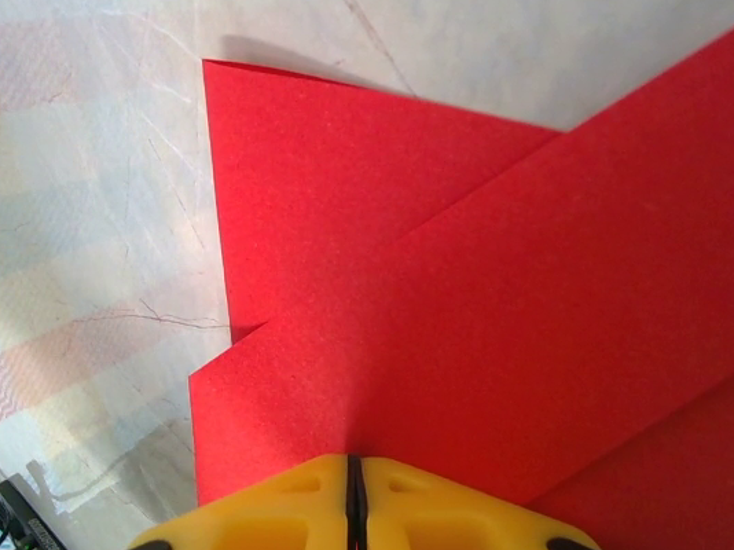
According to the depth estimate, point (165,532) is 6 centimetres from the camera.
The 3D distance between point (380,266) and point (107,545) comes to 28 centimetres.
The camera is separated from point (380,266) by 7 centimetres.
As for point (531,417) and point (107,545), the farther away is point (107,545).
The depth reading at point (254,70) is 7 centimetres.
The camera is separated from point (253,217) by 8 centimetres.
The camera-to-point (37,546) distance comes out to 39 centimetres.
